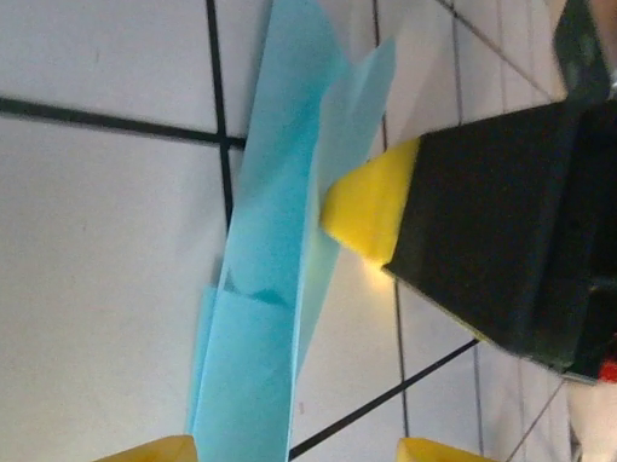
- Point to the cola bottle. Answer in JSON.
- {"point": null}
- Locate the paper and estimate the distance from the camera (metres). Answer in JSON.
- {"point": [266, 295], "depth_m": 0.15}
